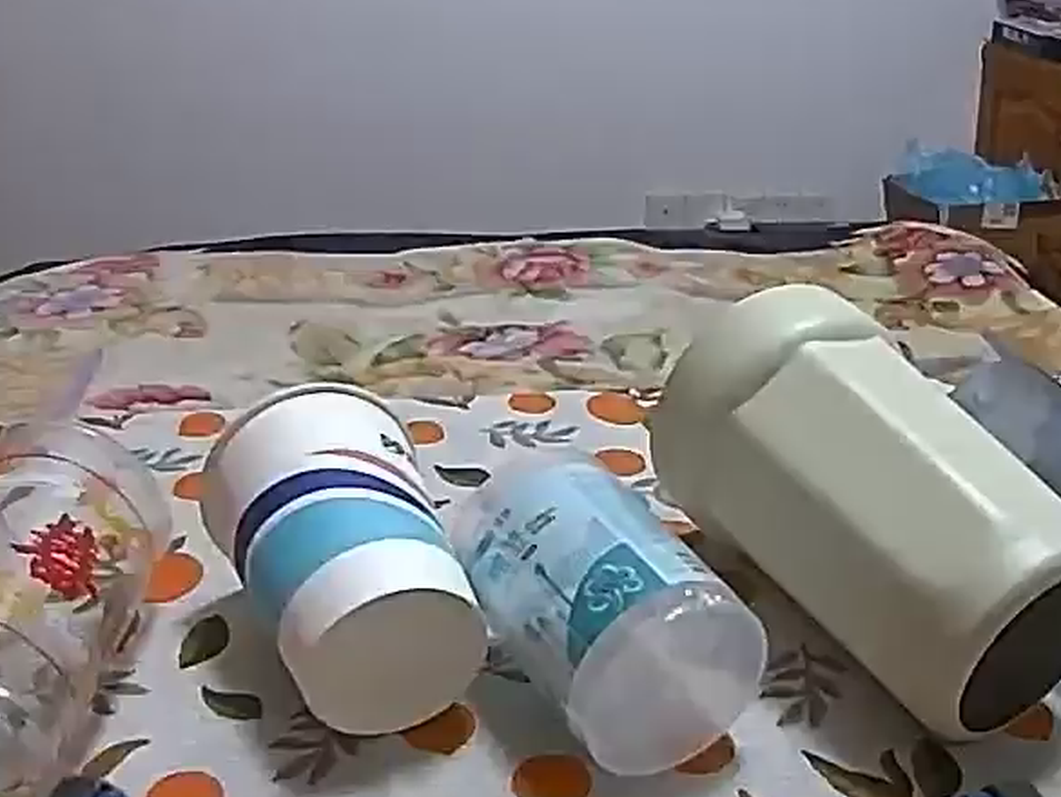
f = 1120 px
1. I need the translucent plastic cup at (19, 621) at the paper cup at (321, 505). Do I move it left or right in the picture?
Right.
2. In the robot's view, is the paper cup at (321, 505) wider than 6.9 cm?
Nope.
